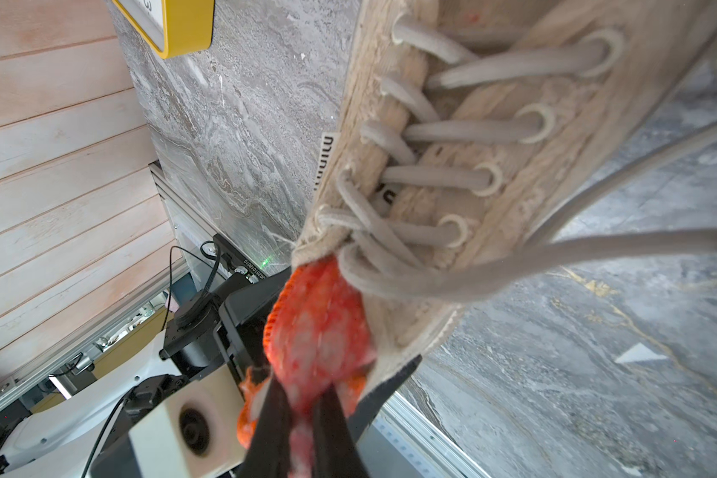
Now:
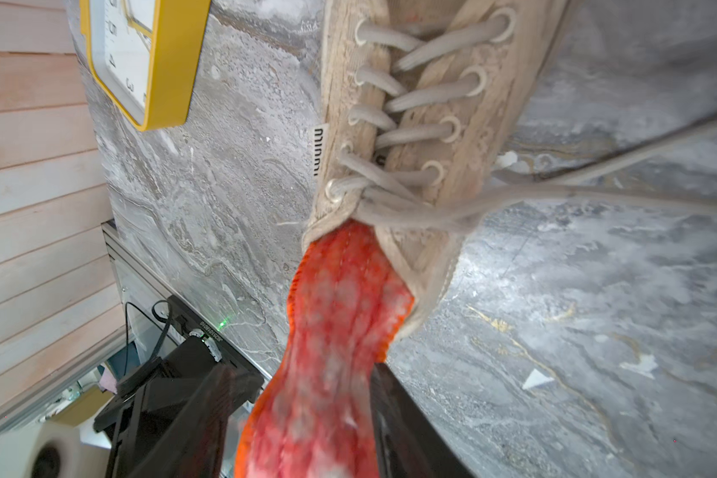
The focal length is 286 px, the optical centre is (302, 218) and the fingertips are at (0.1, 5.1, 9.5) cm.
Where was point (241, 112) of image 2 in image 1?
[271, 23]
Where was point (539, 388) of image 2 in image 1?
[641, 365]
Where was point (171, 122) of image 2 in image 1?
[195, 46]
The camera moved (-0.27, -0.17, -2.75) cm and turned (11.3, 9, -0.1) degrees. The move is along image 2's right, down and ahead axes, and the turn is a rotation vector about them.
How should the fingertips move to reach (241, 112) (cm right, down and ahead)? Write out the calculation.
In image 1: (271, 23)
Lens distortion: small, but non-square pixels can throw off triangulation
Depth ≈ 23.8 cm
Right of the camera ≈ -5.0 cm
Down from the camera ≈ -8.3 cm
Offset = (right, down, depth) - fingertips = (-5.0, -8.3, 23.8) - (0.1, 5.1, 9.5) = (-5.1, -13.4, 14.3) cm
Is that point where the fingertips would close? no
